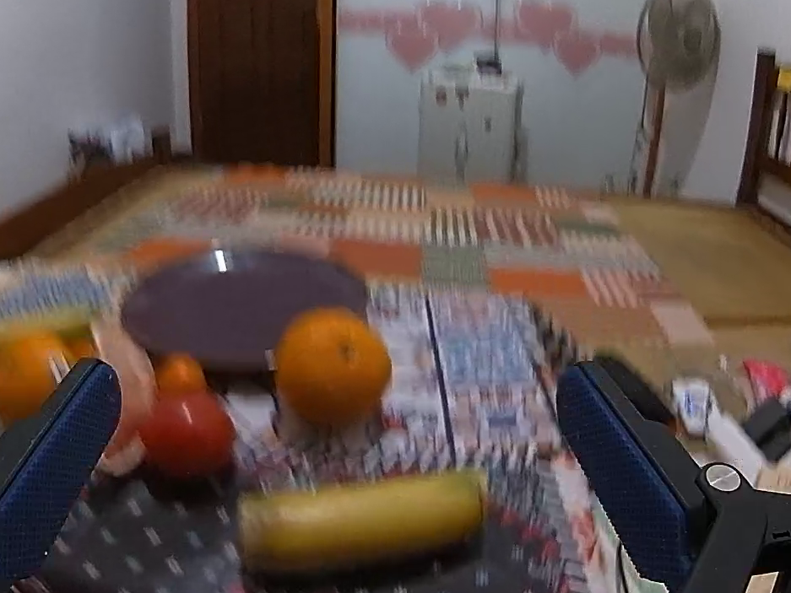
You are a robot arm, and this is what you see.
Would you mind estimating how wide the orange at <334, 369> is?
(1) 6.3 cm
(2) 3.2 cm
1
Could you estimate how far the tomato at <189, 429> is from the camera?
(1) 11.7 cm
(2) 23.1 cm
2
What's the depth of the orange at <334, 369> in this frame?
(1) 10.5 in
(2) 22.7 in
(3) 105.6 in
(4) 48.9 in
1
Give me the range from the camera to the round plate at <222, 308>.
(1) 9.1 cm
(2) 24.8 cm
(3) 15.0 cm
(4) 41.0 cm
4
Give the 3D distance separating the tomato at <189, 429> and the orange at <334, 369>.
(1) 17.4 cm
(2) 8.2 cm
2
